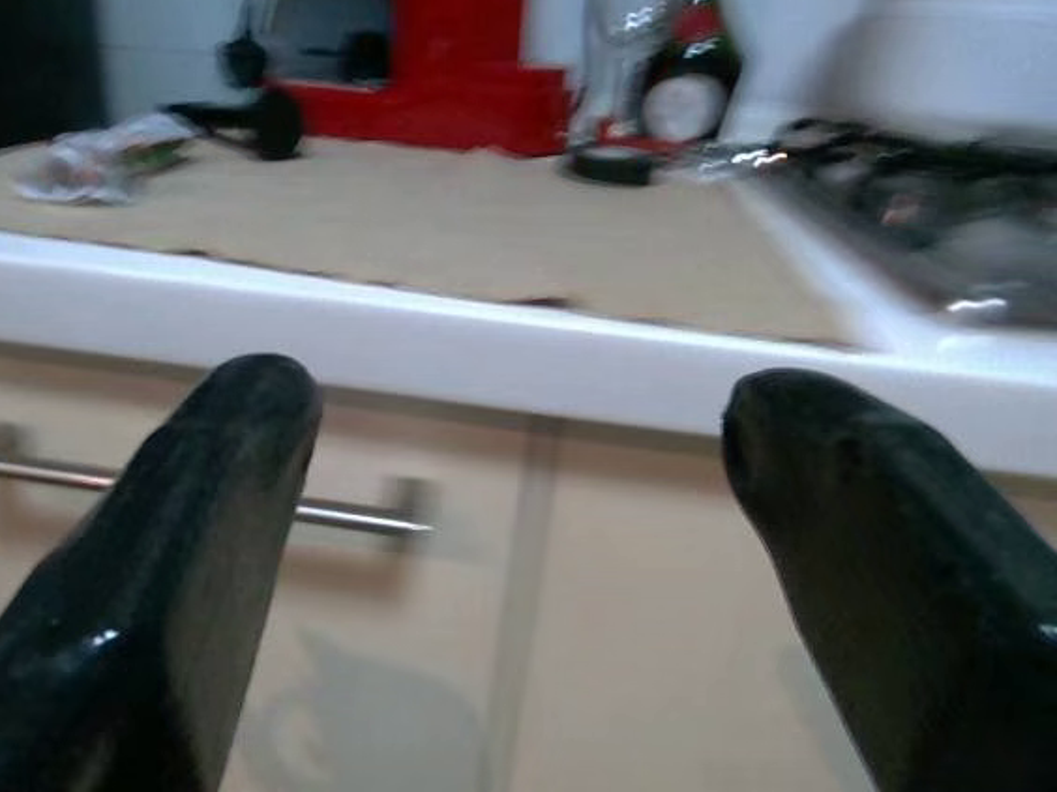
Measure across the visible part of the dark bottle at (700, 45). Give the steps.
Actual span ≈ 6.7 cm
Endpoints: (670, 34), (741, 60)
Apparent span = √((741 - 670)² + (60 - 34)²) = 76 px
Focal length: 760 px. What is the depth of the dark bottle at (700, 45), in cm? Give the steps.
Distance = focal length × actual span / apparent span = 760 × 6.7 / 76 = 67.0 cm
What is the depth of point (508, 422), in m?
0.29
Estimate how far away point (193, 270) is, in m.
0.29
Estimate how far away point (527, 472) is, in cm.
30.0
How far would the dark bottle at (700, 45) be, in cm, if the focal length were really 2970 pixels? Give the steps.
Distance = focal length × actual span / apparent span = 2970 × 6.7 / 76 = 261.8 cm
